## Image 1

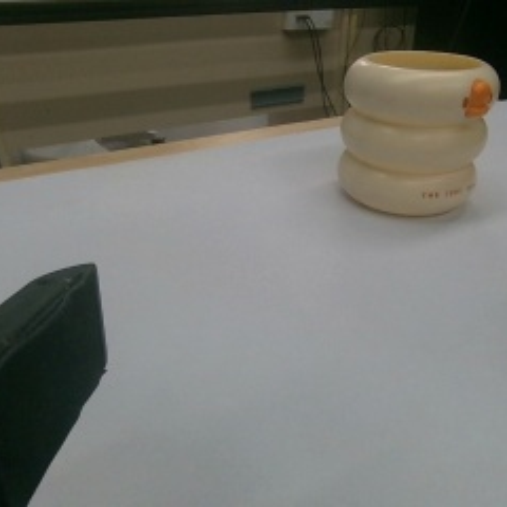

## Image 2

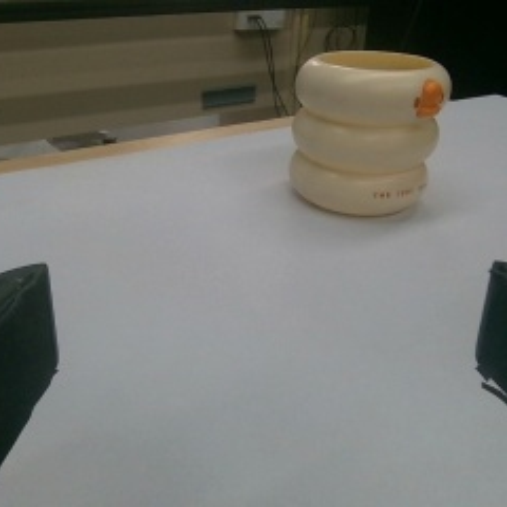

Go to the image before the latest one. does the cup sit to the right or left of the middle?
right

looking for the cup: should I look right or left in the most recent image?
right

